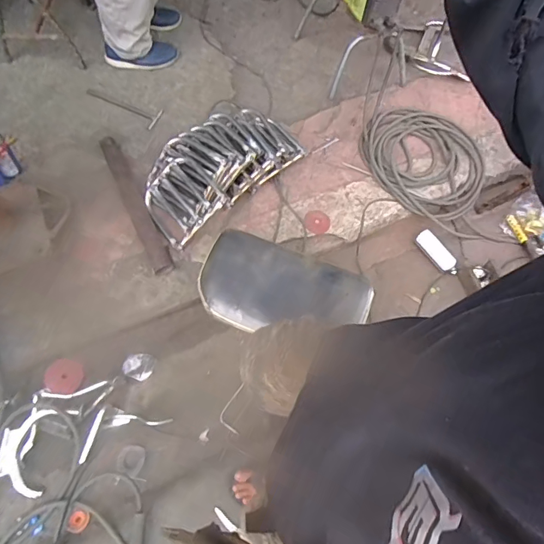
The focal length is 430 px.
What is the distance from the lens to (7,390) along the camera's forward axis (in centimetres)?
119.5

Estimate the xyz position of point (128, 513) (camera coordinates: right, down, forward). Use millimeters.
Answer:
(-374, 632, 1137)

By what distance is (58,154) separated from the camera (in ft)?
4.650

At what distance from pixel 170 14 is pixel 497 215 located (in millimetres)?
1444

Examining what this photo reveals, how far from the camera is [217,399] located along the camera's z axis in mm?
1329

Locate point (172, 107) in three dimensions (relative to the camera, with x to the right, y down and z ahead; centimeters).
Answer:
(-35.5, -58.8, 155.1)

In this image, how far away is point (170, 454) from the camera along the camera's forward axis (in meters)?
1.219

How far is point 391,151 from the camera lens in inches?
60.70

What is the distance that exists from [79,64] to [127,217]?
0.644 m

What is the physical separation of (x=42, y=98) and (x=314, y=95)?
961mm

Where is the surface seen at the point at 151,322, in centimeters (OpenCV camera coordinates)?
(-36.4, 15.4, 131.6)

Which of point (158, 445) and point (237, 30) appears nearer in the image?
point (158, 445)

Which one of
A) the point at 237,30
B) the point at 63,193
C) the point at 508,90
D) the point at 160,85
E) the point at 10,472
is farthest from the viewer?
the point at 237,30

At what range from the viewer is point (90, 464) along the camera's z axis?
1189mm

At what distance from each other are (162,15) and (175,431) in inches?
58.20

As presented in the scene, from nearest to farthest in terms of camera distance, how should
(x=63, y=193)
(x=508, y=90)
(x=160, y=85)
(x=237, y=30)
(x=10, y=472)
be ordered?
(x=508, y=90)
(x=10, y=472)
(x=63, y=193)
(x=160, y=85)
(x=237, y=30)

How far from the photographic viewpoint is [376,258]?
154.5 centimetres

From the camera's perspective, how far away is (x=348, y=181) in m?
1.492

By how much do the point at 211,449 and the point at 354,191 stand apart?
36.69 inches

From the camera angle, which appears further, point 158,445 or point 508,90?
point 158,445

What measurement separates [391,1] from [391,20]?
0.058 metres

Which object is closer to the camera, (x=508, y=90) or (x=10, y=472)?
(x=508, y=90)

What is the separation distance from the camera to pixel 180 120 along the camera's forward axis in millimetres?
1558
